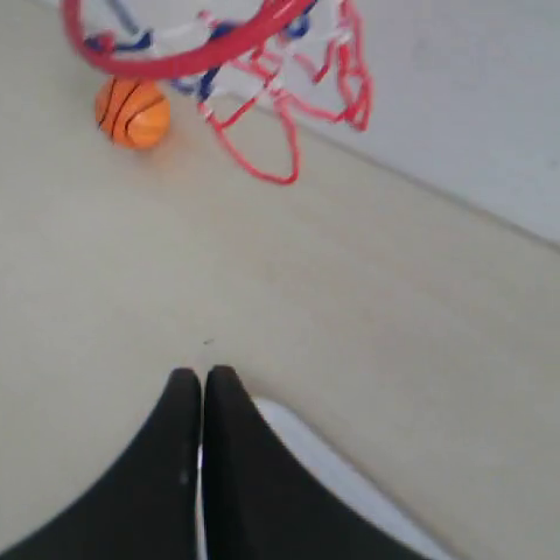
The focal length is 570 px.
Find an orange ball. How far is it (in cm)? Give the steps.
Position in the image: (133, 113)
Opposite edges: (96, 109), (169, 117)
Span in pixels = √((169 − 96)² + (117 − 109)²) = 73 px
True span ≈ 6.0 cm
Distance from the camera = focal length × true span / span in pixels = 570 × 6.0 / 73 = 46.8 cm
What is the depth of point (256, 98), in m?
0.431
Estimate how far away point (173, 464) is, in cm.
8.0
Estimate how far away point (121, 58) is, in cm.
17.5
